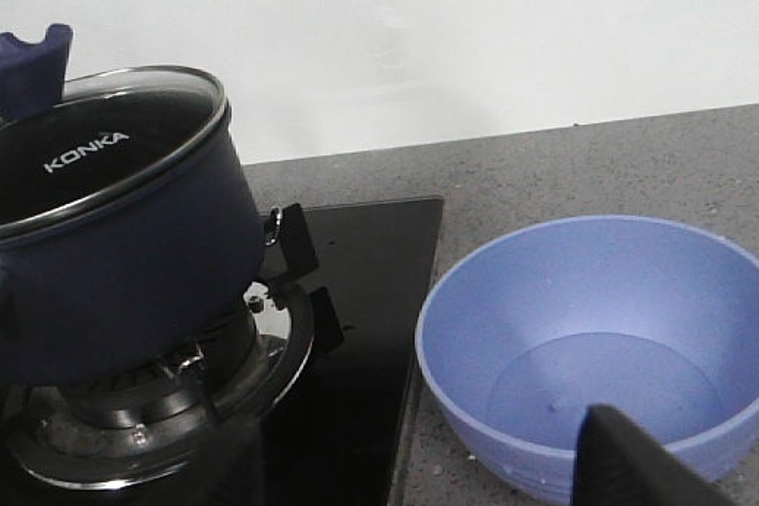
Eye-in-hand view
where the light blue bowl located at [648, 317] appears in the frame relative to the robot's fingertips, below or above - Above.
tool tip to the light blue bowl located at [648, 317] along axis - 9.3 in.
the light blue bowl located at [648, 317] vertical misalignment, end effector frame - 3.3 in down.
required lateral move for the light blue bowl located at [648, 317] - Right.
